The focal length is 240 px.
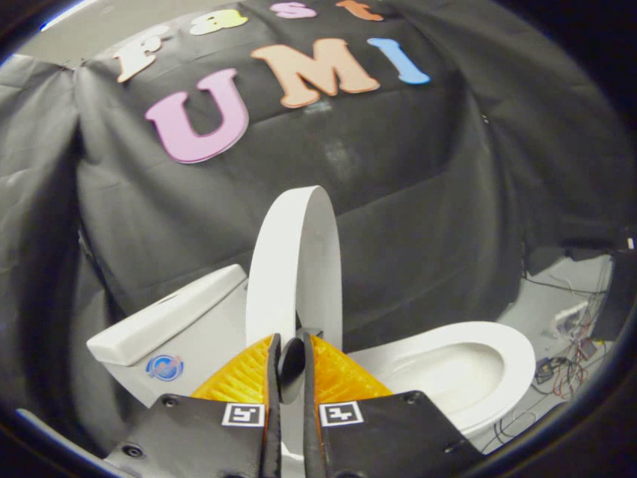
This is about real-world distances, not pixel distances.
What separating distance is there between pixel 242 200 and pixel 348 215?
30.0 centimetres

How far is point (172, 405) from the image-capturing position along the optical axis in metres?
0.056

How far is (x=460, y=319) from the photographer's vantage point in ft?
2.635

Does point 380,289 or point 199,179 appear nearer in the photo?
point 199,179

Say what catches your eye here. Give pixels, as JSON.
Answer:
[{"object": "tank", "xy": [170, 317]}, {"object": "pale floor", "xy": [541, 310]}]

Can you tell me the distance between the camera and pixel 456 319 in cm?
80.1

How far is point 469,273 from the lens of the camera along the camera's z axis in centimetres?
78.9

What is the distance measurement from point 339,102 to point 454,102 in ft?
1.661

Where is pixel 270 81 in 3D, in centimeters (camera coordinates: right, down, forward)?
(-12.9, -54.0, 57.8)

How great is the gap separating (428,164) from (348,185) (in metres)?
0.304

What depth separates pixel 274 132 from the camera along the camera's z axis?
614 millimetres

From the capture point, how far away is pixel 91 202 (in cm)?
51.3

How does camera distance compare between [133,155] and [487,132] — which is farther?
[487,132]

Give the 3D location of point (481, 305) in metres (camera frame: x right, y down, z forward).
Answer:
(0.679, 0.305, 0.808)

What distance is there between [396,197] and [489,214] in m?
0.428

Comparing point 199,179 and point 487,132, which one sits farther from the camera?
point 487,132

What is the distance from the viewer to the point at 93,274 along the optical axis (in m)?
0.507

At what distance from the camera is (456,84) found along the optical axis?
0.696 m
